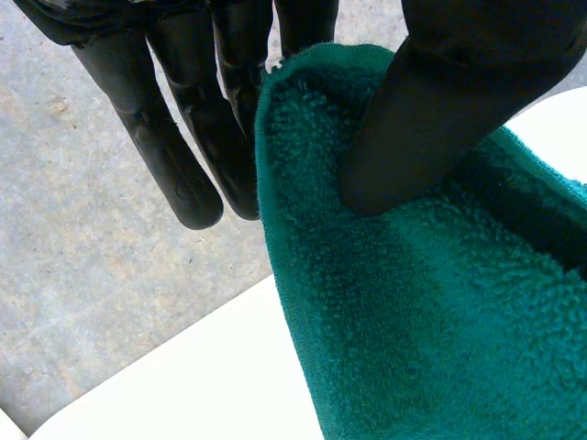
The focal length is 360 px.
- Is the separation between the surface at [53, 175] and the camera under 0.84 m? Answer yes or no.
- Yes
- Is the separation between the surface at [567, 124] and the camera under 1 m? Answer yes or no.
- Yes
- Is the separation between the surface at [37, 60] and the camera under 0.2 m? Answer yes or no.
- No
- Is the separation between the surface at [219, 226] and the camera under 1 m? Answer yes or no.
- Yes
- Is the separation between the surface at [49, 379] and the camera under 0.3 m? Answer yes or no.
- No
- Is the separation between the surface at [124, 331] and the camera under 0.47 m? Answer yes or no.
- No
